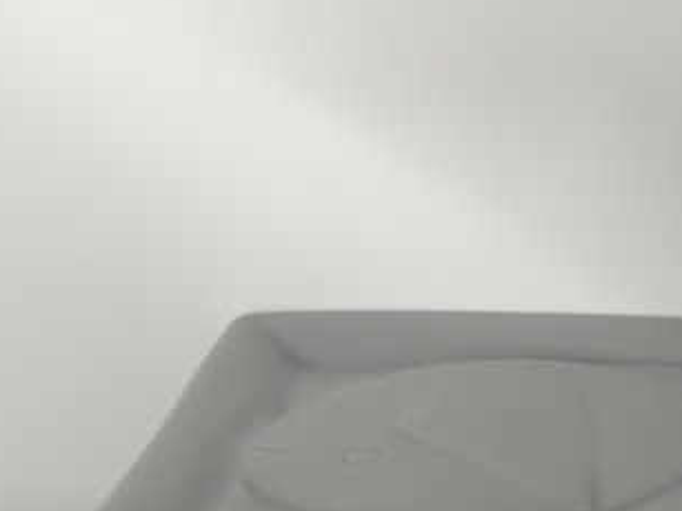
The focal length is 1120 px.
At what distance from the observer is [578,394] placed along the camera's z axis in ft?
0.33

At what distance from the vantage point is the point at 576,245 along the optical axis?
0.11m

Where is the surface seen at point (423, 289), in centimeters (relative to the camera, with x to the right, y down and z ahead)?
(0.8, 0.3, 11.3)

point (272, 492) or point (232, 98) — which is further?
point (232, 98)

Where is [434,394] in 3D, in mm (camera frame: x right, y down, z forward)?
(8, 13, 102)

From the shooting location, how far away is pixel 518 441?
94 mm

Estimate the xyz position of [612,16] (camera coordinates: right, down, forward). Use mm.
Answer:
(25, -22, 104)

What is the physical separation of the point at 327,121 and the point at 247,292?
0.063 feet

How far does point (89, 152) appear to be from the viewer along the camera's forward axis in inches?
4.48

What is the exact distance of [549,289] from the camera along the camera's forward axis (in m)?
0.11

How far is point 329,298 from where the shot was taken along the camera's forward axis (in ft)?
0.38

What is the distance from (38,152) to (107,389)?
25 millimetres

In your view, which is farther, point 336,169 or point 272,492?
point 336,169

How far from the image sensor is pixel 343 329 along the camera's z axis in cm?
11.3

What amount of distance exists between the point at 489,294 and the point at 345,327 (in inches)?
0.58

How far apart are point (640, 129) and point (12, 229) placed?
0.06 meters

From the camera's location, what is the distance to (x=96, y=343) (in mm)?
119

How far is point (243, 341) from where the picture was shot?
113 mm

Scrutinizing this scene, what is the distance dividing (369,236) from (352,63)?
0.67 inches

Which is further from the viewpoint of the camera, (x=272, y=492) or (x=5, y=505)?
(x=5, y=505)
